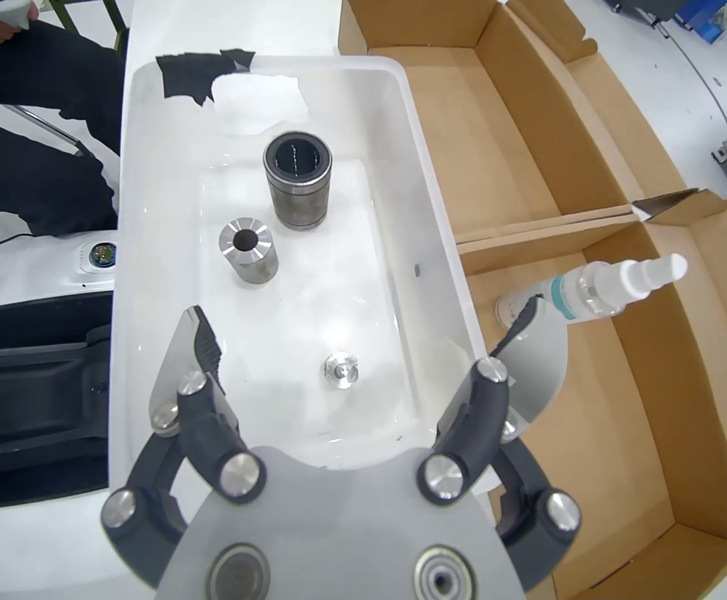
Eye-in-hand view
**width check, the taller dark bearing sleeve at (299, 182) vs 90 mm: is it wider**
no

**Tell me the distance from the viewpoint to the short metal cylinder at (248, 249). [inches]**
8.3 in

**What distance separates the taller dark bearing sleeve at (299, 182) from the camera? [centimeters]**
19.5 cm

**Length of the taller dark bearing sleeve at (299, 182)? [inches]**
3.1 in

